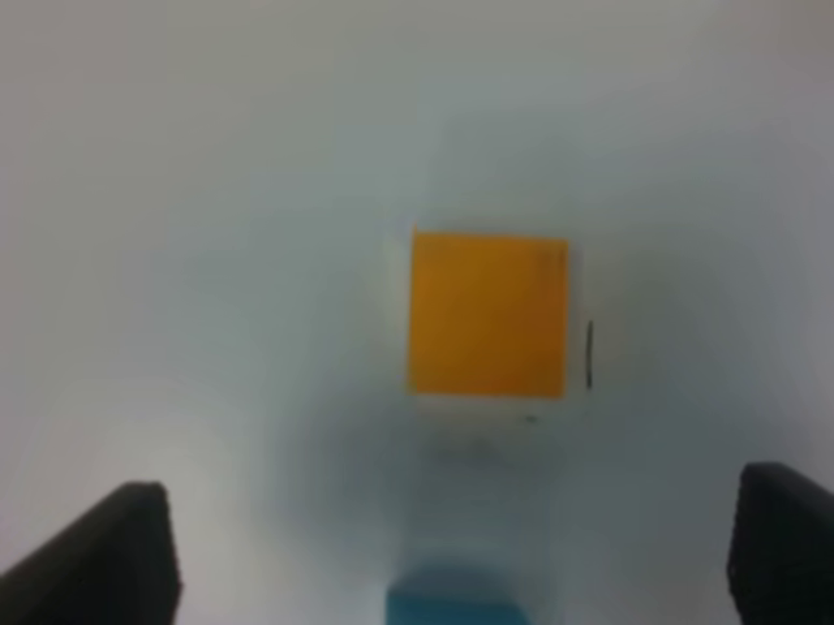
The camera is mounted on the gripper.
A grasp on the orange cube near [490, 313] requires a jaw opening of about 4 centimetres.
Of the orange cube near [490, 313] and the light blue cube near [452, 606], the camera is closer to the orange cube.
